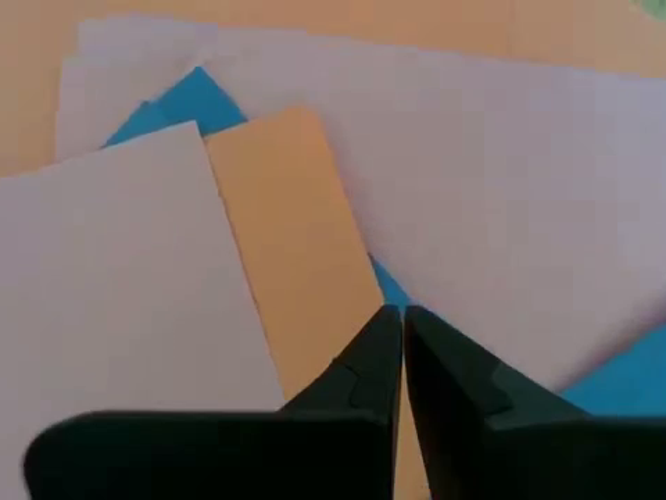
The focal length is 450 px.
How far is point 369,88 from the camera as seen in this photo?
16.9 cm

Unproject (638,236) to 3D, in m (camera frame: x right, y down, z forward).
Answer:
(0.116, -0.005, 0.163)

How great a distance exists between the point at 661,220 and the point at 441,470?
0.148 metres

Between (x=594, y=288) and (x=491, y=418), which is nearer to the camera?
(x=491, y=418)

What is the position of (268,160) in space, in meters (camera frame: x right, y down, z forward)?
(-0.023, -0.032, 0.163)

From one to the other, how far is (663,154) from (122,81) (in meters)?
0.207

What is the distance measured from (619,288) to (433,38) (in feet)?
0.388

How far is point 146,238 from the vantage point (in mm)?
159

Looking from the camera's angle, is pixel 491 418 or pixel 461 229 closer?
pixel 491 418

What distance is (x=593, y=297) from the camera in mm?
160

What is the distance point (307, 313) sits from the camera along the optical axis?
0.514ft

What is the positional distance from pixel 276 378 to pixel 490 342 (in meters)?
0.076

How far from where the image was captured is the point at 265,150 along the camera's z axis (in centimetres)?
16.3

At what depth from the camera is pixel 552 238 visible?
0.534ft

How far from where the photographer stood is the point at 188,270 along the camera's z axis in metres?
0.158

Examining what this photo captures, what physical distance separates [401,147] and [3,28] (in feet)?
0.501

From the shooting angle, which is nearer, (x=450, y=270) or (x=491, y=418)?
(x=491, y=418)

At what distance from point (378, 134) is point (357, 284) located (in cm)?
5.6

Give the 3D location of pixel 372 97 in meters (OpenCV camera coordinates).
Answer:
(0.015, -0.057, 0.169)

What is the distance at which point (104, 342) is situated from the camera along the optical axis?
0.154 m

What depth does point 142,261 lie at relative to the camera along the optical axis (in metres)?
0.158
